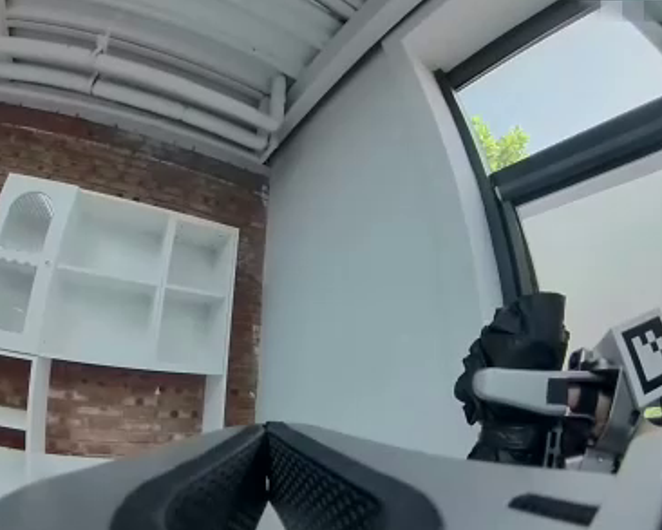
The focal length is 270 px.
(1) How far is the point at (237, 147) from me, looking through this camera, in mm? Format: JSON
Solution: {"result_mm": 1530}
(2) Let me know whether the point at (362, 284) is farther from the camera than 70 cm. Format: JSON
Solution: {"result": true}
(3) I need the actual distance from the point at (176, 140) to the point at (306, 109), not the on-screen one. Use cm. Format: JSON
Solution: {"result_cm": 81.3}
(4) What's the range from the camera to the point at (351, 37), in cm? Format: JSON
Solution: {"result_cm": 112.5}
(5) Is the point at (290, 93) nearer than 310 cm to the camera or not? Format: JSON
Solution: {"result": true}
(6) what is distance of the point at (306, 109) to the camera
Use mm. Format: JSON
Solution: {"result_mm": 1494}
